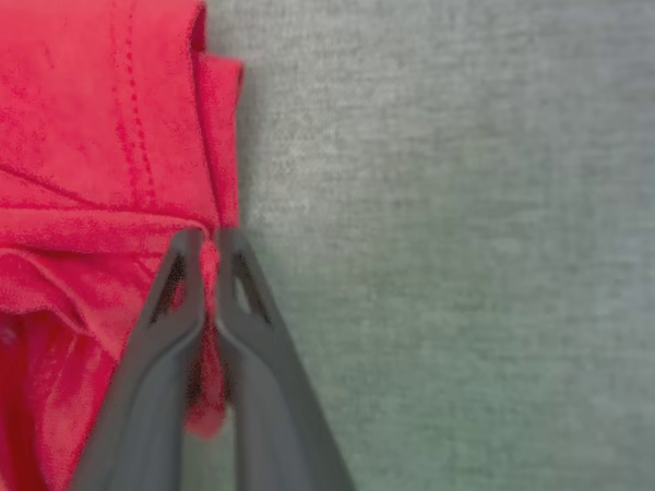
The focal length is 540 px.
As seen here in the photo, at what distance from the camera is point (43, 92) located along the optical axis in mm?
104

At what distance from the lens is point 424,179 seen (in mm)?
109

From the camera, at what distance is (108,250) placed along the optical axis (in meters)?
0.108

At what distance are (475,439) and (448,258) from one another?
0.035m

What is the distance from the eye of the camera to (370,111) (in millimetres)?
108

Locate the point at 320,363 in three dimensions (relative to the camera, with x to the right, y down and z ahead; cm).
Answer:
(-0.2, 2.4, 11.3)

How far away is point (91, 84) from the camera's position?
102mm

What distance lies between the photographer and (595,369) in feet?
0.365

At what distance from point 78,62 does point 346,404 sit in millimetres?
90

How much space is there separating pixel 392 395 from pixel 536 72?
2.64 inches

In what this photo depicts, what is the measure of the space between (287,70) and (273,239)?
0.035 meters

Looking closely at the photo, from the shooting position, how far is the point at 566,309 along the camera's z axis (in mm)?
110

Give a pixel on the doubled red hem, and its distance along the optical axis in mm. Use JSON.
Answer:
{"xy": [159, 109], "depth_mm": 102}

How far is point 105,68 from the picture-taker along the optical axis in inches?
3.96

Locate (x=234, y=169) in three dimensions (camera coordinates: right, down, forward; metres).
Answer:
(-0.019, -0.015, 0.107)
